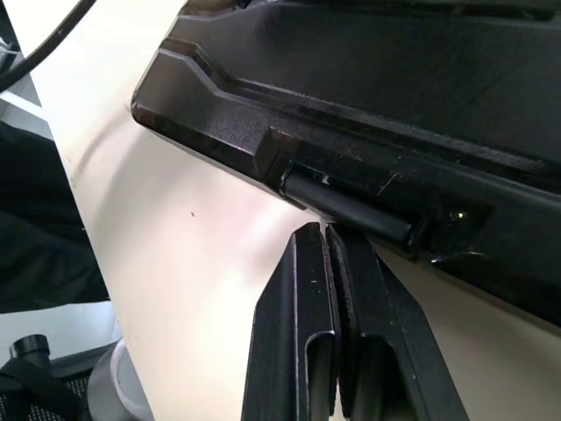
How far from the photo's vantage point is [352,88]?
7.5cm

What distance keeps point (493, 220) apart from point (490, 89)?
0.025 meters

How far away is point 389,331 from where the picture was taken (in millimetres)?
59

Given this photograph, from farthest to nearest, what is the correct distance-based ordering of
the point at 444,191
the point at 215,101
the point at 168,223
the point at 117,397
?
the point at 117,397
the point at 168,223
the point at 215,101
the point at 444,191

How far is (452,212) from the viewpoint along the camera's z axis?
6.1cm

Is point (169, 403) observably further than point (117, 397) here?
No

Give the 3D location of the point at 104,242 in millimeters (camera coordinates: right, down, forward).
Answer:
(-78, 14, 156)

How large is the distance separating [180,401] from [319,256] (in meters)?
0.079

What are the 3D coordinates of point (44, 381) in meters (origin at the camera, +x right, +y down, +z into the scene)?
(-0.307, 0.224, 0.451)

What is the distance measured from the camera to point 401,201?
66 millimetres

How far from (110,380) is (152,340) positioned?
20.1 centimetres

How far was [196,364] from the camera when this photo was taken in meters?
0.114

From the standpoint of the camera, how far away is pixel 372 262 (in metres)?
0.070

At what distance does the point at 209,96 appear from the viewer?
94mm

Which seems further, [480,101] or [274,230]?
[274,230]

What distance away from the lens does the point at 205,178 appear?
0.443 feet

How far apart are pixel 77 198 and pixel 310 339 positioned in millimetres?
163

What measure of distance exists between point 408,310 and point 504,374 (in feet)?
0.091

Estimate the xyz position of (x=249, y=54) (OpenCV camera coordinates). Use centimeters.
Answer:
(-0.7, -4.0, 8.9)

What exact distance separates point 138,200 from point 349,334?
120mm

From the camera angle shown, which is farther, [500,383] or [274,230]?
[274,230]

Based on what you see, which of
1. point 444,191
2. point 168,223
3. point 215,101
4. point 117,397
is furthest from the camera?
point 117,397

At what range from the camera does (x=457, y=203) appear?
0.199 ft
